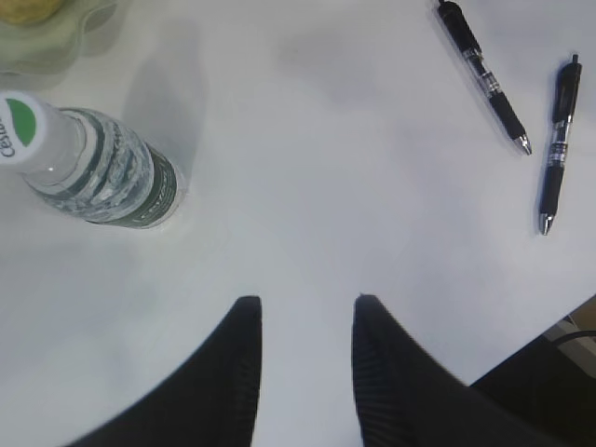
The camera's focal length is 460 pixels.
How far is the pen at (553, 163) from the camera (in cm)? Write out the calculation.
True span: about 13.9 cm
Edge pixels: (542, 233), (571, 62)
Apparent span = sqrt((571 - 542)^2 + (233 - 62)^2) = 173 px
Depth = focal length * true span / apparent span = 460 * 13.9 / 173 = 37.0 cm
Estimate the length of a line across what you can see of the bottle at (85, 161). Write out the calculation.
True span: about 5.9 cm
Edge pixels: (67, 214), (102, 113)
Apparent span = sqrt((102 - 67)^2 + (214 - 113)^2) = 107 px
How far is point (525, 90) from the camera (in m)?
0.38
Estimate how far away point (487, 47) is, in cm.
37.9
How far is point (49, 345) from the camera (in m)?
0.35
